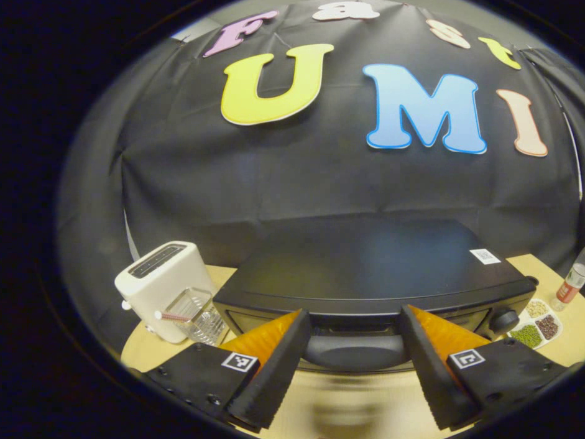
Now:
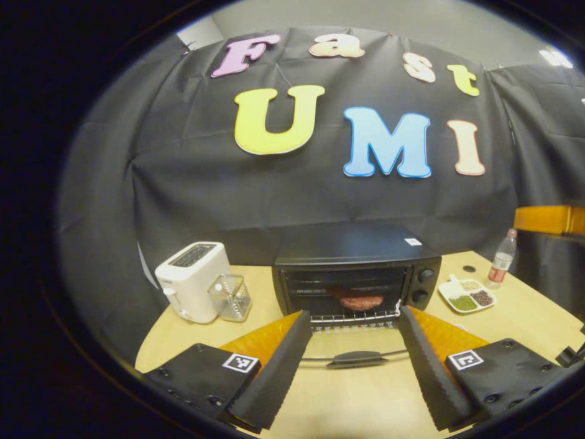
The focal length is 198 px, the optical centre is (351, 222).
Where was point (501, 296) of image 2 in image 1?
[567, 324]
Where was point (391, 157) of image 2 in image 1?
[433, 124]
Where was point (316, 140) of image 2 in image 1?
[325, 105]
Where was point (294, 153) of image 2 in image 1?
[297, 122]
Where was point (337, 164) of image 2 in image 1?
[356, 134]
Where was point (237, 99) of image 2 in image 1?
[226, 70]
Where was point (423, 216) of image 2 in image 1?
[475, 207]
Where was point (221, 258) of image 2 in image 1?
[191, 264]
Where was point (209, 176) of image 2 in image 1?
[193, 159]
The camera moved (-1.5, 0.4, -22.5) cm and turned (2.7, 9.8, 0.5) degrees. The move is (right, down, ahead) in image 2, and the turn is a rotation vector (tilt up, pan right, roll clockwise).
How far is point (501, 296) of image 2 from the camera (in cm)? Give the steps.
In image 1: (567, 324)
Lens distortion: too large to triangulate
Depth ~ 45.1 cm
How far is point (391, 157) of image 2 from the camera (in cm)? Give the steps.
In image 1: (433, 124)
Lens distortion: too large to triangulate
Depth ~ 70.2 cm
